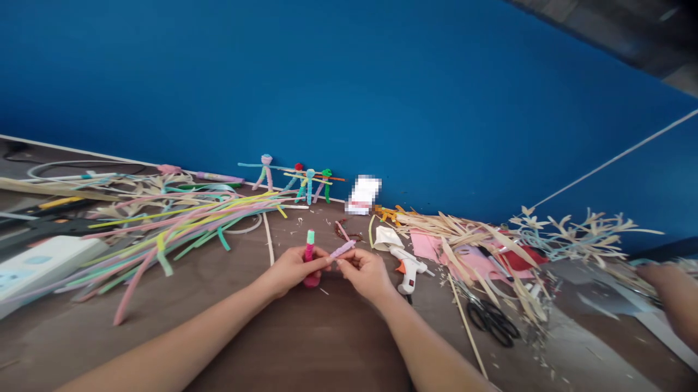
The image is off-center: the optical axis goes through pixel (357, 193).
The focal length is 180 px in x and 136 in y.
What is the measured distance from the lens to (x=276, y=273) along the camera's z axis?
9.74 inches

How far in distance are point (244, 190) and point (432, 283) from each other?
22.37 inches

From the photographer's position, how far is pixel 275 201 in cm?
43.6

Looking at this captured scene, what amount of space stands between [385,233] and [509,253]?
1.298ft

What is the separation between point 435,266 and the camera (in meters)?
0.442

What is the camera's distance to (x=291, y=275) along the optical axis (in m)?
0.251

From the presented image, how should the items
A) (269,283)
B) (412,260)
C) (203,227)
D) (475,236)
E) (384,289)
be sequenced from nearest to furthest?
(269,283) < (384,289) < (203,227) < (412,260) < (475,236)

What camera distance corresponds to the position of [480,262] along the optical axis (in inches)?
19.30

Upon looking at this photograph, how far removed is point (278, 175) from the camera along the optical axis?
18.88 inches

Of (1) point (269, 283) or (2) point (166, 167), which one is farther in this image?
(2) point (166, 167)

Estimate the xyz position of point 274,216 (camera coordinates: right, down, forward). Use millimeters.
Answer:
(-203, 75, 432)

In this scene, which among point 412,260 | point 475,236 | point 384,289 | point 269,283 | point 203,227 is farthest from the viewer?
point 475,236

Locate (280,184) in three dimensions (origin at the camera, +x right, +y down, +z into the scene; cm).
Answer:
(-21.9, -3.5, 50.3)

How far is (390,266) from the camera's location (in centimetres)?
40.5

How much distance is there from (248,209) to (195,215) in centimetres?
8.6

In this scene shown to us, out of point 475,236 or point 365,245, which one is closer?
point 365,245

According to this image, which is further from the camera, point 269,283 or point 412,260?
point 412,260

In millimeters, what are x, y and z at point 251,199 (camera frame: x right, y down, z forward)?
(-252, 19, 421)

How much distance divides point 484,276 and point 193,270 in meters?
0.622

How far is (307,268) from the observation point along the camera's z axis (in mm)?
267

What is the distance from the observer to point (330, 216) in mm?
496

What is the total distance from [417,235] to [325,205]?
0.983 ft

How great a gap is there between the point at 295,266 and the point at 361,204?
313 millimetres
